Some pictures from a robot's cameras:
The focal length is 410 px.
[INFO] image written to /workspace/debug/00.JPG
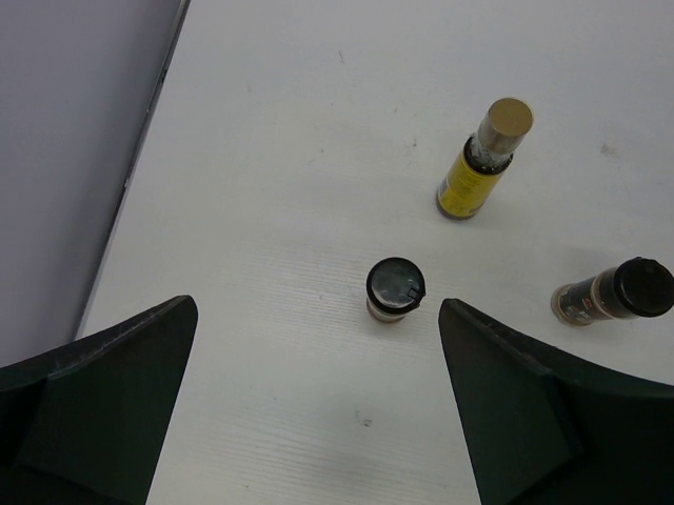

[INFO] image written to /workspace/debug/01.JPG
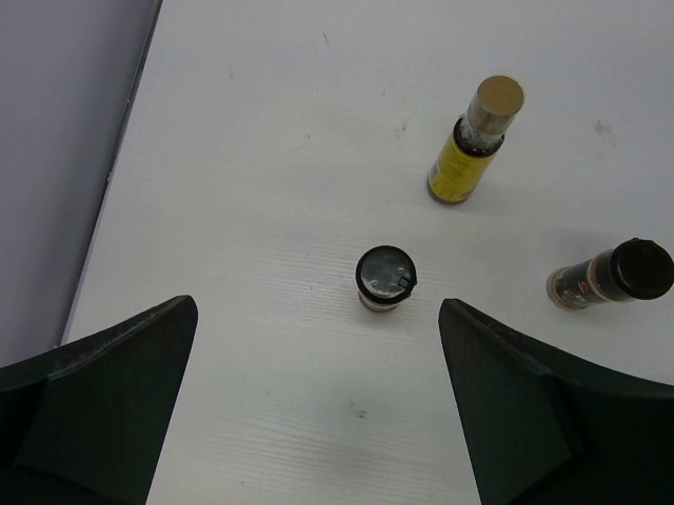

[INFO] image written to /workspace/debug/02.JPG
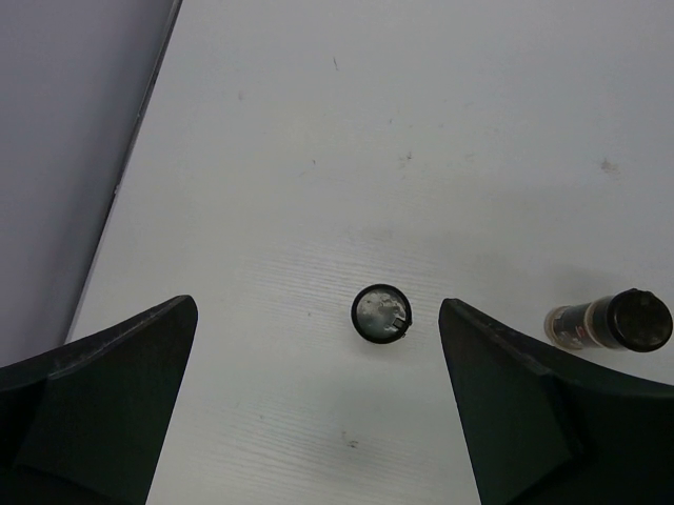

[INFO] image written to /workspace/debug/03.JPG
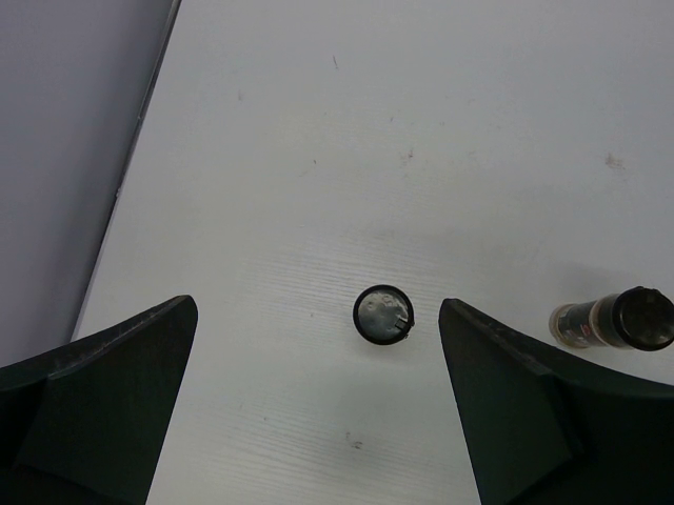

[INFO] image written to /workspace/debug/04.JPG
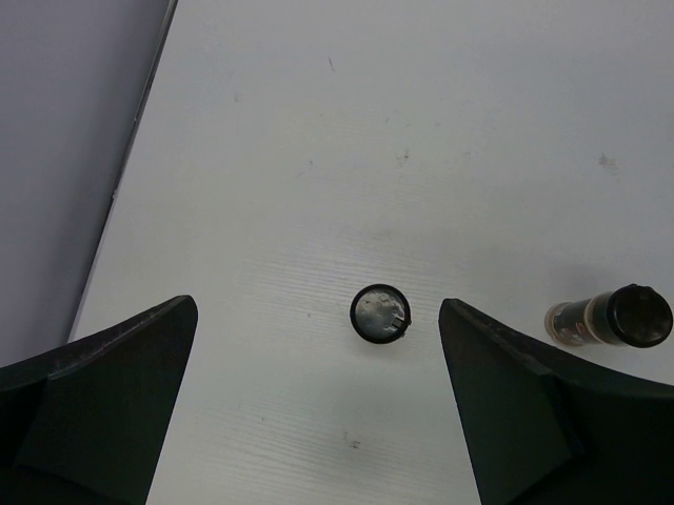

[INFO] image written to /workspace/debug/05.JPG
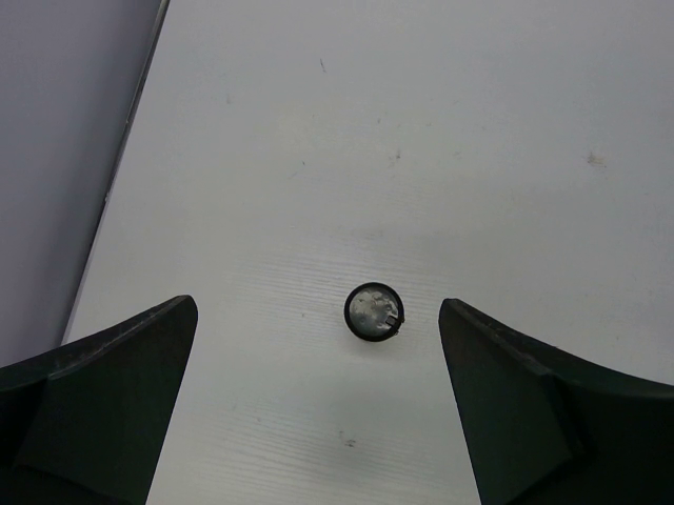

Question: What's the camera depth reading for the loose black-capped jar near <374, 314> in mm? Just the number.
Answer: 276

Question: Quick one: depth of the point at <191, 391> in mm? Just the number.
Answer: 374

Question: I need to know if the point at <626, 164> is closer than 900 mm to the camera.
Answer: Yes

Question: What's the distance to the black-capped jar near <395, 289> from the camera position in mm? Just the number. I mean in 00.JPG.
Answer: 282

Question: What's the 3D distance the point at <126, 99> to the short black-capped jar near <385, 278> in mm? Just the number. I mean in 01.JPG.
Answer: 386

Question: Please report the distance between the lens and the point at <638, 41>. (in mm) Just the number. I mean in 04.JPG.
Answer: 417

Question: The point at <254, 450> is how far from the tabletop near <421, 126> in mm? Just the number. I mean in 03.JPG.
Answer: 344

